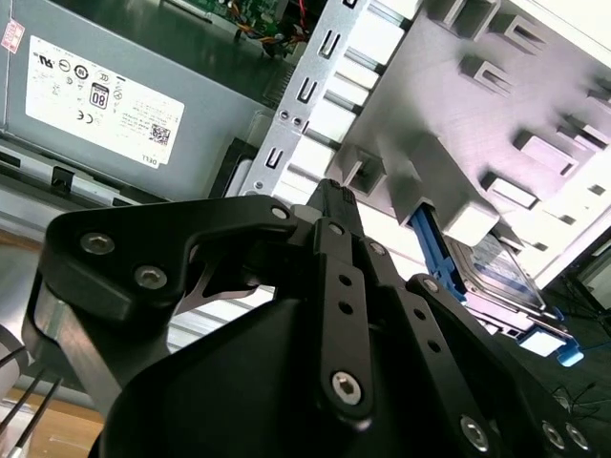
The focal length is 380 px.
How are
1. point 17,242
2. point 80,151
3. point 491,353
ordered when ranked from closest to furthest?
point 491,353, point 80,151, point 17,242

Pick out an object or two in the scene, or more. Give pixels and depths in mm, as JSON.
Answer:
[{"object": "disk", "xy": [497, 266], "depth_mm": 311}, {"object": "fixture", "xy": [458, 125], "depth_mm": 347}, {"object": "grey power supply", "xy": [95, 95], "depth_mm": 194}]

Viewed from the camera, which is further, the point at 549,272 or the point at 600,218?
the point at 549,272

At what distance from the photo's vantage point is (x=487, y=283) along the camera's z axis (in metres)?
0.28

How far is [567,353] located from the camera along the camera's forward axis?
0.919 feet

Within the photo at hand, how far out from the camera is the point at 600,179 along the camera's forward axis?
0.38 metres

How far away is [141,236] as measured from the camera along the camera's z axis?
8.3cm

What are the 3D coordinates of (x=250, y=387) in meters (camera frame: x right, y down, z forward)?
(-0.009, 0.028, 0.064)

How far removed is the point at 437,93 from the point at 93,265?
1.088 feet

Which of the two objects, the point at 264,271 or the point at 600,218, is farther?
the point at 600,218

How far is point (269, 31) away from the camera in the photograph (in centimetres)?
30.0

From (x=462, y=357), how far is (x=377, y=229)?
1.051 ft

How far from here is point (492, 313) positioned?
0.879 ft

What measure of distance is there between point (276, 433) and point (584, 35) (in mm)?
387

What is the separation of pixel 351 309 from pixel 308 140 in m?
0.30

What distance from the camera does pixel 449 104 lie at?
1.108 ft

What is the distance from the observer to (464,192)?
0.809ft

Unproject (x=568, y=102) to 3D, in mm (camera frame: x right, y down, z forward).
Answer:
(234, -110, 332)
